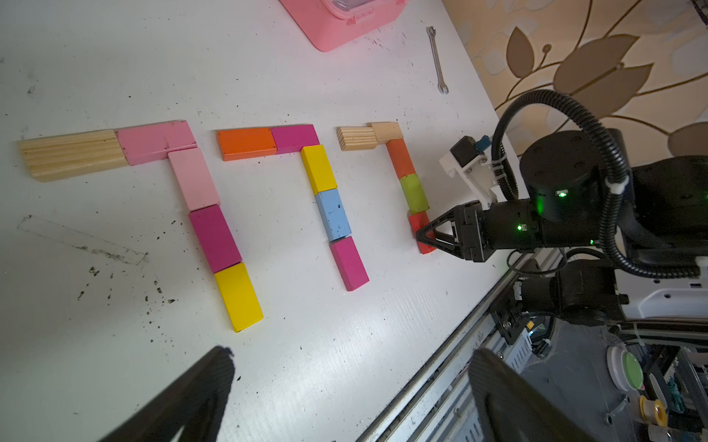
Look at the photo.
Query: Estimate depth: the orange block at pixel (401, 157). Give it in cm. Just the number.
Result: 40.8
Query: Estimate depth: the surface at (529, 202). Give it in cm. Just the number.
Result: 29.1
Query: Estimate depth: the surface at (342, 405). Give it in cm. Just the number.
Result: 27.5
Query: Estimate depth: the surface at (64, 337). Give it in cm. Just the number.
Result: 19.3
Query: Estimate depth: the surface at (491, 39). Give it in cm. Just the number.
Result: 63.7
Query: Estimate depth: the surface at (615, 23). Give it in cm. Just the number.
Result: 47.9
